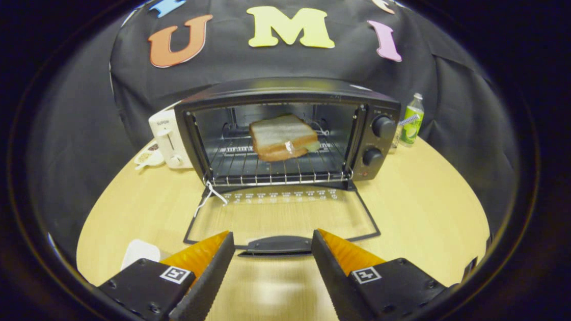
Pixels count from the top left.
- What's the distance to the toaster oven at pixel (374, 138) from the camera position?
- Its depth is about 23.1cm.
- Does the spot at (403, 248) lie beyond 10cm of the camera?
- yes
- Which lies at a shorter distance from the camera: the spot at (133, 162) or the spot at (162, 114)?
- It looks like the spot at (162, 114) is nearer.
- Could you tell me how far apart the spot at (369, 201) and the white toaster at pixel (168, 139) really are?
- Best guess: 41.5cm.
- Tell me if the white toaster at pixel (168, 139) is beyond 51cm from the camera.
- no
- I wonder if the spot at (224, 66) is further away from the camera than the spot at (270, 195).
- yes
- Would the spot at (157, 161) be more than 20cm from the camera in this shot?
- yes
